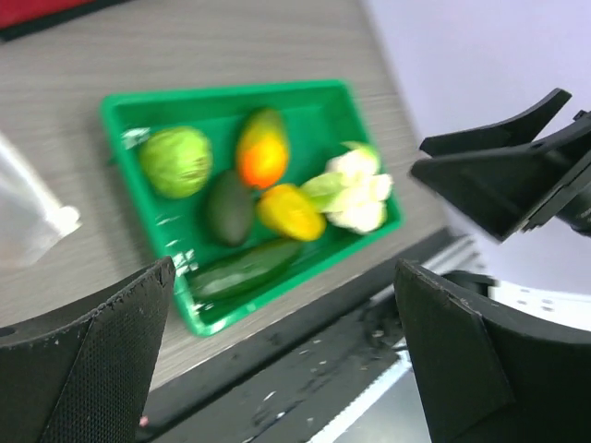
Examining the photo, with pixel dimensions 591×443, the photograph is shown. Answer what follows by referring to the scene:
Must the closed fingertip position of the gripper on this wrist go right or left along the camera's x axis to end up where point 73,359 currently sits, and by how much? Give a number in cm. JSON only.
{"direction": "left", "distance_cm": 4.6}

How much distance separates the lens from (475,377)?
0.087m

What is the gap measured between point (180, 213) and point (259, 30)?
33.7 cm

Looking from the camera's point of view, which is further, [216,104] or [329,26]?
[329,26]

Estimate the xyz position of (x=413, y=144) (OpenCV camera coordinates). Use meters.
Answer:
(0.243, -0.165, 0.754)

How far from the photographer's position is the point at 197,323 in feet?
1.088

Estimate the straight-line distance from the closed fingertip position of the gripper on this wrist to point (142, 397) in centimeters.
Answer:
6.9

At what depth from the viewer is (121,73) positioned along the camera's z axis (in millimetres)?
412

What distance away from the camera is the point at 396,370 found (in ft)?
1.833

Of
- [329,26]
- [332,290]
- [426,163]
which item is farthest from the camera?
[329,26]

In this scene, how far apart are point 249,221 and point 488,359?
34.4 cm

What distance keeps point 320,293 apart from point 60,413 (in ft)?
1.468

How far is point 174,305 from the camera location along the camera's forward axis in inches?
15.14

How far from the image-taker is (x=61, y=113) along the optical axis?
0.364 m

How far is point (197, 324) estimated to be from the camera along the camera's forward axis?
0.331 meters

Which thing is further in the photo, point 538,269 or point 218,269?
point 538,269

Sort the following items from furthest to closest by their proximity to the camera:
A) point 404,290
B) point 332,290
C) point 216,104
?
point 332,290 → point 216,104 → point 404,290

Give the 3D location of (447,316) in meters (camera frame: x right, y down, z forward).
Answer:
(0.042, 0.026, 0.102)

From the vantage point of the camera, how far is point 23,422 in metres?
0.065

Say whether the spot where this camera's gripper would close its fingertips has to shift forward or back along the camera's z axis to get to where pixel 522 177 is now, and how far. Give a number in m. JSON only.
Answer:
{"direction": "forward", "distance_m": 0.081}

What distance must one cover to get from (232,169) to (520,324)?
1.250 feet

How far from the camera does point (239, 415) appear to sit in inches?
15.47

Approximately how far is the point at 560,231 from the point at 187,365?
2.266ft

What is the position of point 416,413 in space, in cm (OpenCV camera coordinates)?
(19.0, 29.9, 56.5)

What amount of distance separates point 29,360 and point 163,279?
2.83 inches

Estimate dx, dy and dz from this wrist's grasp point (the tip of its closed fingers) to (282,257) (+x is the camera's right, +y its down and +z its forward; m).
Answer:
(-0.014, 0.022, 0.278)

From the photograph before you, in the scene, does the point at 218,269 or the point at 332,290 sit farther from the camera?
the point at 332,290
